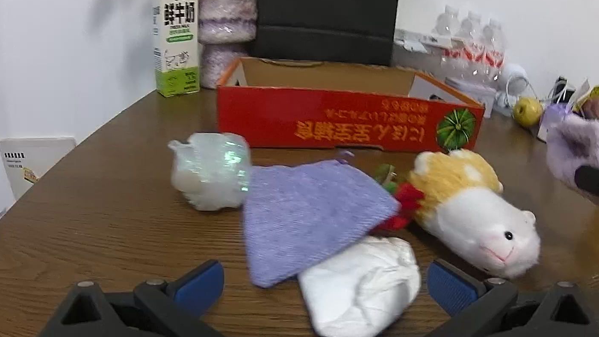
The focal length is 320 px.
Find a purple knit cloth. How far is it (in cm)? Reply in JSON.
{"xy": [305, 214], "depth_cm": 23.5}
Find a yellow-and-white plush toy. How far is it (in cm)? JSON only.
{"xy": [464, 210], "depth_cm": 20.5}
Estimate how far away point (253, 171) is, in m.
0.294
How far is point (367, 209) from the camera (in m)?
0.211
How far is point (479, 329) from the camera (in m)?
0.067
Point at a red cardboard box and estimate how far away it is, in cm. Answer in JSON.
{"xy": [281, 104], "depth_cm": 33.2}
